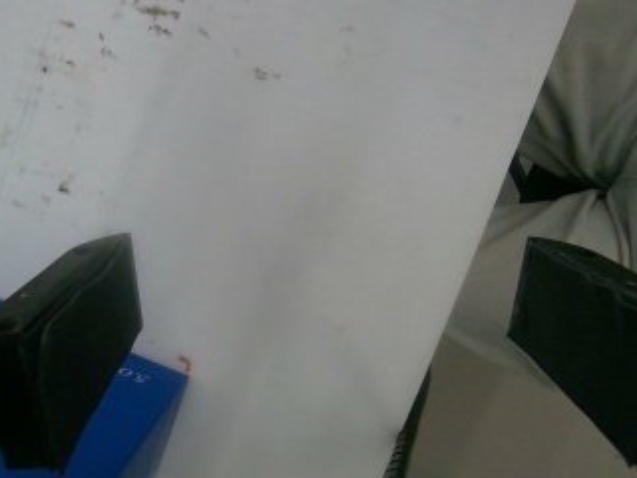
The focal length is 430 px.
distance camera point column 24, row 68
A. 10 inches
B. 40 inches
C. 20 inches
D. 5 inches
A
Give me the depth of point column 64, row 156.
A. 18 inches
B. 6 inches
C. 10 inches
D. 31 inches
C
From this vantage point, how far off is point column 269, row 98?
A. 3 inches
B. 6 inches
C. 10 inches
C
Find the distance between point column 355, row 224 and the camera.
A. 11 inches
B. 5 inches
A
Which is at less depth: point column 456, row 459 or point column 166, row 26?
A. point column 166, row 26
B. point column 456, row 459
A
